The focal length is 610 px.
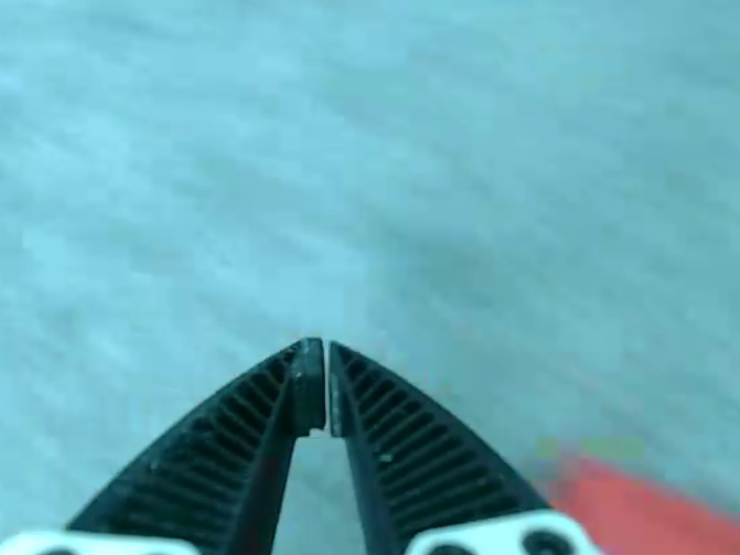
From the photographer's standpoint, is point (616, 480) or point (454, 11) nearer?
point (454, 11)

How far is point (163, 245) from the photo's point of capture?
0.146 metres

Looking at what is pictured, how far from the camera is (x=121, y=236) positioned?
0.144m

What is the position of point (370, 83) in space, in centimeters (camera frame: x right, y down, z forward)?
(0.0, -4.5, 14.1)

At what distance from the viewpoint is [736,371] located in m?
0.176

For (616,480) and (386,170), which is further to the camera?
(616,480)

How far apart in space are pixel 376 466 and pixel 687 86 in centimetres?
12.2

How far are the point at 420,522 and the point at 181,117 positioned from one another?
10.2cm

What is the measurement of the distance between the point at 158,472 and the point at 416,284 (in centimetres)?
8.4

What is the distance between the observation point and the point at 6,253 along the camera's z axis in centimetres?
14.2

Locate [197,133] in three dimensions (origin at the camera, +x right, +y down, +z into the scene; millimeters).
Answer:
(-40, -33, 139)

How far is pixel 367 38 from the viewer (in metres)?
0.138

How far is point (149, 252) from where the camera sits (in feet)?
0.479

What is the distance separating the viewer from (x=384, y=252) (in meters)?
0.153

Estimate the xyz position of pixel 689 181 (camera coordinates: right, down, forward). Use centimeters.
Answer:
(8.1, -2.5, 15.7)

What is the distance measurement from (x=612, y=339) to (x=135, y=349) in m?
0.126

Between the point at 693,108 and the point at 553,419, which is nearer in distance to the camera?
the point at 693,108

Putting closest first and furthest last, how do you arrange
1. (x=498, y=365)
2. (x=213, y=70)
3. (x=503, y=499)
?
(x=503, y=499) < (x=213, y=70) < (x=498, y=365)

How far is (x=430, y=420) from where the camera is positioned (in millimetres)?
103

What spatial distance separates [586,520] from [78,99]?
0.591ft

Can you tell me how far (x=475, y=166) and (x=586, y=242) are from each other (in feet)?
0.119

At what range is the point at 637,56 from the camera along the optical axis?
0.482 ft

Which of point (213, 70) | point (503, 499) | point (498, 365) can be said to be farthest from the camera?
point (498, 365)
